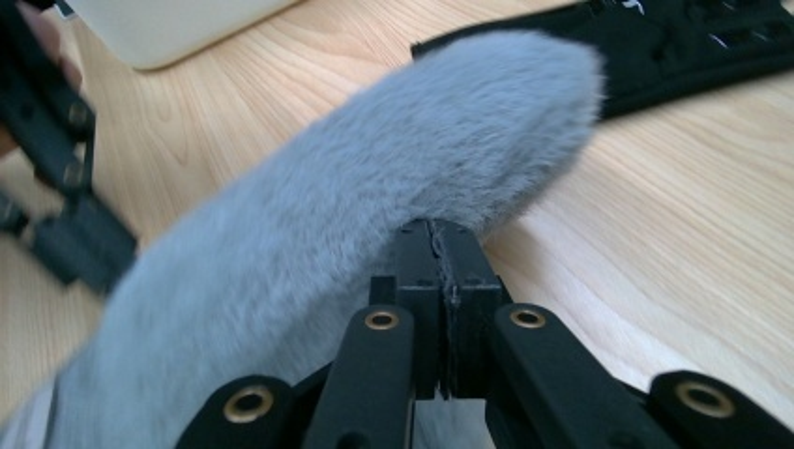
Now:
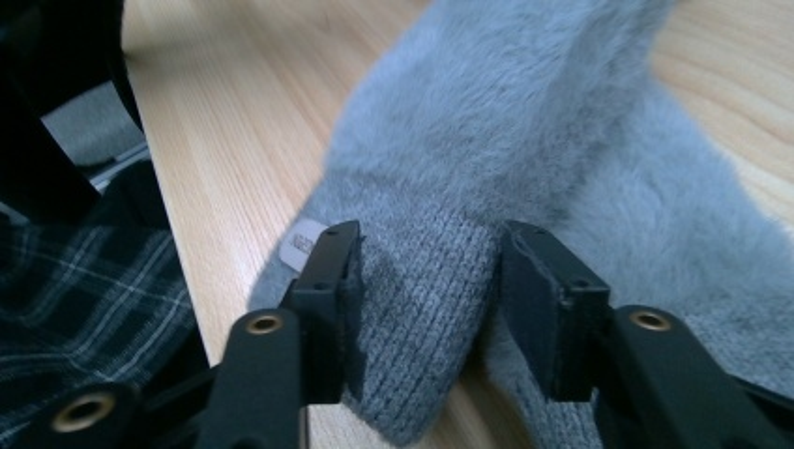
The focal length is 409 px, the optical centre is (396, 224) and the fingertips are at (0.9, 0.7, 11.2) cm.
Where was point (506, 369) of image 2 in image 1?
out of view
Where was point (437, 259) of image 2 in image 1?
out of view
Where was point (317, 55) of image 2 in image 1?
[167, 194]
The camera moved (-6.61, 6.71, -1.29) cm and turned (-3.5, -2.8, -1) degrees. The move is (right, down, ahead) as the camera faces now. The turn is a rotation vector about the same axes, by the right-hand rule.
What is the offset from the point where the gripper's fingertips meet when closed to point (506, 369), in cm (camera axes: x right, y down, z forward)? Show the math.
Same point in image 1: out of view, so can't triangulate
Depth ≈ 10.8 cm
Right of the camera = (x - centre x) · depth / focal length = (506 - 396) · 10.8 / 409 = 2.9 cm
Down from the camera = (y - centre y) · depth / focal length = (369 - 224) · 10.8 / 409 = 3.8 cm
From the fingertips = (right, down, depth) - fingertips = (2.9, 3.8, 10.8) - (0.9, 0.7, 11.2) = (2.0, 3.1, -0.4) cm
Between the fingers? no
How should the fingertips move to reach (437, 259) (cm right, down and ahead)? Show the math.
Same point in image 1: out of view, so can't triangulate
Depth ≈ 10.2 cm
Right of the camera = (x - centre x) · depth / focal length = (437 - 396) · 10.2 / 409 = 1.0 cm
Down from the camera = (y - centre y) · depth / focal length = (259 - 224) · 10.2 / 409 = 0.9 cm
From the fingertips = (right, down, depth) - fingertips = (1.0, 0.9, 10.2) - (0.9, 0.7, 11.2) = (0.1, 0.2, -1.0) cm
Between the fingers? yes
